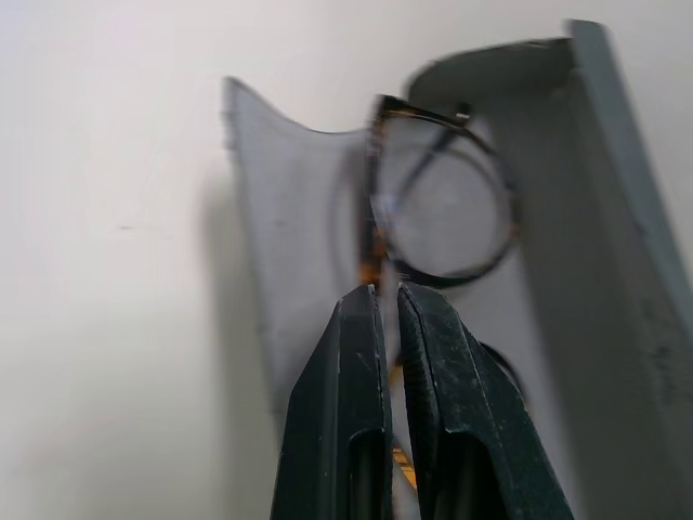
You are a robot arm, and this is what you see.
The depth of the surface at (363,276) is 4.8in.
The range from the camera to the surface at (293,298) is 4.4in.
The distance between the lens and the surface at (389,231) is 4.9in.
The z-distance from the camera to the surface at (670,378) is 4.5in.
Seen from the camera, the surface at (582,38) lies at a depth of 5.0in.
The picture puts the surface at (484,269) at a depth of 5.2in.
